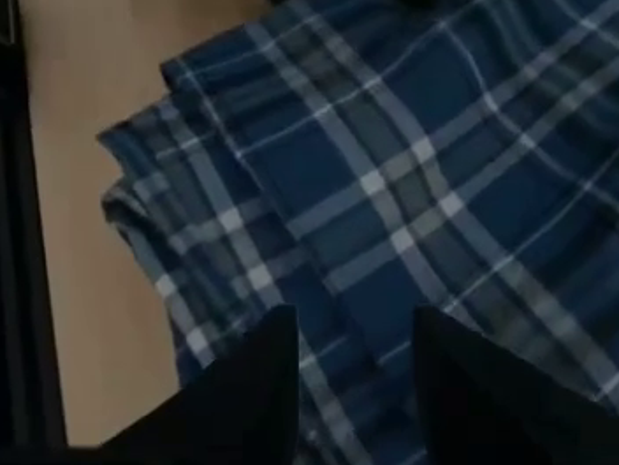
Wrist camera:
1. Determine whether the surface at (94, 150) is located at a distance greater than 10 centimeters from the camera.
yes
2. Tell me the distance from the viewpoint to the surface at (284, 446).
The depth is 8.1 centimeters.
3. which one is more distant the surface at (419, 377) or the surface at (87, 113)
The surface at (87, 113) sits farther back.
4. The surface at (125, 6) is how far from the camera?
26.3 centimeters.
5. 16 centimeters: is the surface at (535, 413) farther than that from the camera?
no
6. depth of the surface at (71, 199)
Close to 23.5 centimeters.
